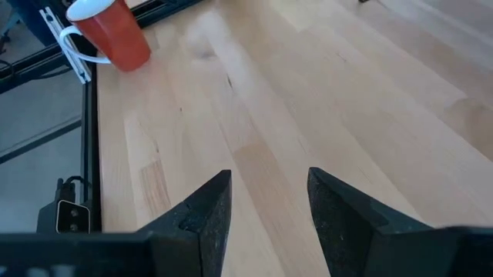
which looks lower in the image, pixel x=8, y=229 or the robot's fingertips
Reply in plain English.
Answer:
In the image, pixel x=8, y=229 appears lower than the robot's fingertips.
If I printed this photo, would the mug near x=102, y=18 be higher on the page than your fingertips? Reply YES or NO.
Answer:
YES.
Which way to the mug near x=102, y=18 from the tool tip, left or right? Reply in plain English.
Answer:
The mug near x=102, y=18 lies to the gripper's left.
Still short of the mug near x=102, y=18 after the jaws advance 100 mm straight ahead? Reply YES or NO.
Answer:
YES
